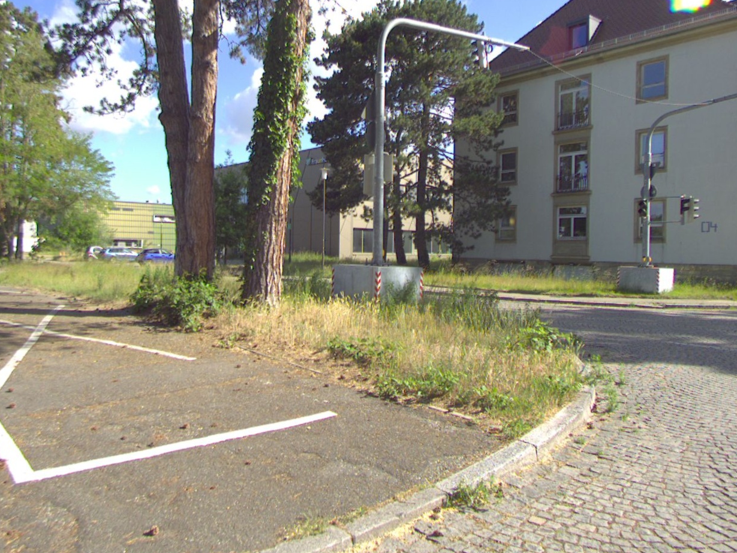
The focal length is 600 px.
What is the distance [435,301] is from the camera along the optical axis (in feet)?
37.2

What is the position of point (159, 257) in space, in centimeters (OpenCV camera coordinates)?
(-506, -43, 1395)

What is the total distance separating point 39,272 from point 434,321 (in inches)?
661

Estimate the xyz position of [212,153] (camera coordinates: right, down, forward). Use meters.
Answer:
(-2.76, -2.09, 10.23)

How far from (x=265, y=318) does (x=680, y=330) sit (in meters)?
8.07

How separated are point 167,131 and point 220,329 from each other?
152 inches

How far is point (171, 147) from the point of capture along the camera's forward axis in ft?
33.7

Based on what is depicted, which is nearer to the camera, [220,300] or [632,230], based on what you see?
[220,300]

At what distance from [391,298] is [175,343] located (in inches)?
143

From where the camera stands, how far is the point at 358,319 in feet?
30.9

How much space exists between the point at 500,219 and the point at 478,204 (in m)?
4.92

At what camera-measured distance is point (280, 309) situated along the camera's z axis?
1026 cm

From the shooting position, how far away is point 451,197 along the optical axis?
33.2m

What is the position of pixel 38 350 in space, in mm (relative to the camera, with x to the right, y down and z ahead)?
(-4093, 897, 7014)

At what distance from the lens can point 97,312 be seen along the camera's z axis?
34.0 ft

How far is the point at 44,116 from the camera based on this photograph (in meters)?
39.9

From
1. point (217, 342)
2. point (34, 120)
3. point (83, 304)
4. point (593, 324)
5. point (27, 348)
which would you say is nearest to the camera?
point (27, 348)

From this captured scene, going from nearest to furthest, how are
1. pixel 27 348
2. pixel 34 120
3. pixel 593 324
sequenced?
pixel 27 348
pixel 593 324
pixel 34 120

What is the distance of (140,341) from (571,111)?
32361 mm

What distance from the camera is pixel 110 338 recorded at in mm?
8054

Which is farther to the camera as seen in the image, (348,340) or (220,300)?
(220,300)

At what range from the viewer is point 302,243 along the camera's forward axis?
5354 cm

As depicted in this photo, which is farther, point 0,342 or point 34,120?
point 34,120
